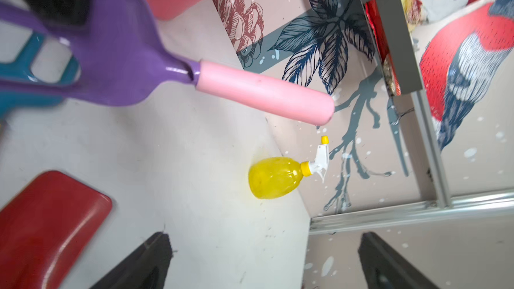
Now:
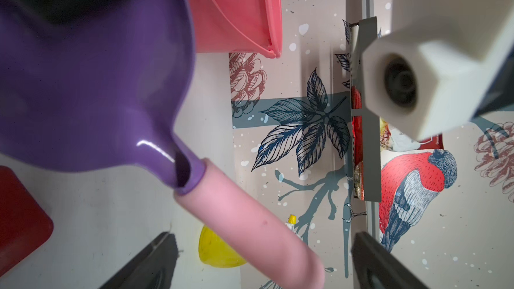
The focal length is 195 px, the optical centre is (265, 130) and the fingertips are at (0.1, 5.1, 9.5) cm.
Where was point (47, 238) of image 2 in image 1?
[108, 213]
